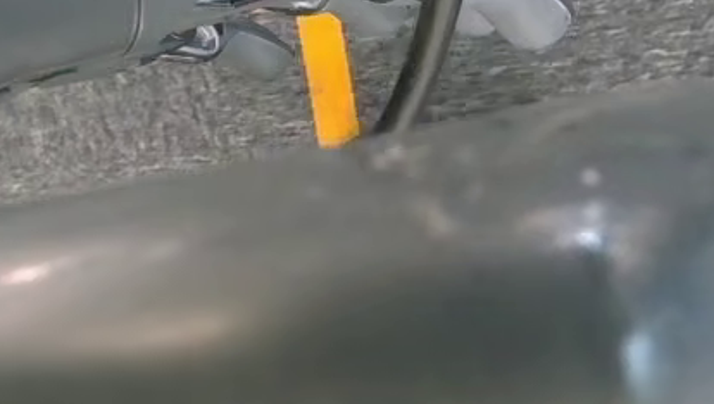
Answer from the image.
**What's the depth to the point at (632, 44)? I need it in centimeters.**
It's roughly 61.7 cm from the lens.

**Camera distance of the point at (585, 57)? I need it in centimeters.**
The depth is 63.3 cm.

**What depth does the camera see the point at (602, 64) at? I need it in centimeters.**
It's roughly 63.0 cm from the lens.

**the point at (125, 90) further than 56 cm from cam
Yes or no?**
yes

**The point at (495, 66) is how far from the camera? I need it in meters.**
The camera is 0.662 m from the point at (495, 66).

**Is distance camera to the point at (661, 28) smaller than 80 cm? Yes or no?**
yes

